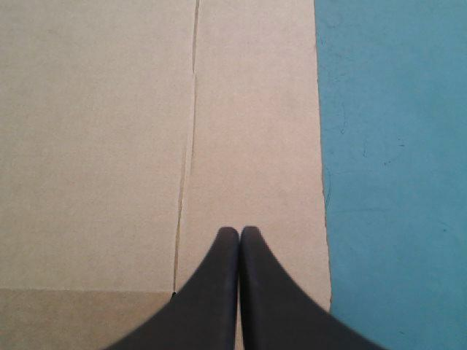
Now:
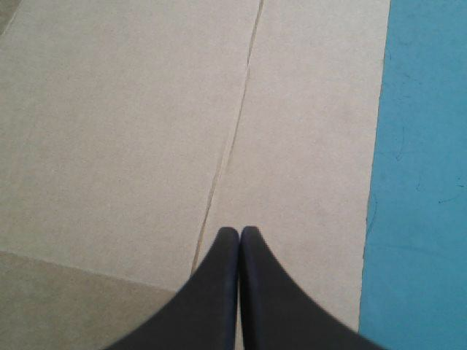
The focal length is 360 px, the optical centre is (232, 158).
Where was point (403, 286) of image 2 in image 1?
[364, 244]
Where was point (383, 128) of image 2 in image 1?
[325, 107]
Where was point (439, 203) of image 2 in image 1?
[385, 164]
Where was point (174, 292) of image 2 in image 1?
[162, 293]
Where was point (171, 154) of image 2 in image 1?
[137, 168]
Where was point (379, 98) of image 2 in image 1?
[317, 81]
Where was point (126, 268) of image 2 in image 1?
[114, 280]
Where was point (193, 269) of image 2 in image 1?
[178, 269]
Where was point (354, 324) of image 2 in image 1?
[326, 286]
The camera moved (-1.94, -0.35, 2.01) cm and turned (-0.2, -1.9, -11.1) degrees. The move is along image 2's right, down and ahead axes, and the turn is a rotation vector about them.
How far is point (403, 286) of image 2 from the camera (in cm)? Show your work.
In image 1: (364, 244)
Lens distortion: small
With the camera's turn undone = (364, 244) rotated by (0.2, 1.9, 11.1) degrees = (358, 269)
Shift in x = 358 - 403 = -45 px
Pixels from centre = 358 - 232 = 126 px
Depth = (focal length * move right - pixels from centre * move ahead) / shift = (360 * (-1.94) - 126 * 2.01) / (-45) = (-698.4 - 253.26) / (-45) = -951.66 / (-45) = 21.1 cm
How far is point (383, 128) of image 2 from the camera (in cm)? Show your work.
In image 1: (325, 107)
Lens distortion: small
With the camera's turn undone = (325, 107) rotated by (0.2, 1.9, 11.1) degrees = (346, 125)
Shift in x = 346 - 383 = -37 px
Pixels from centre = 346 - 232 = 114 px
Depth = (focal length * move right - pixels from centre * move ahead) / shift = (360 * (-1.94) - 114 * 2.01) / (-37) = (-698.4 - 229.14) / (-37) = -927.54 / (-37) = 25.1 cm
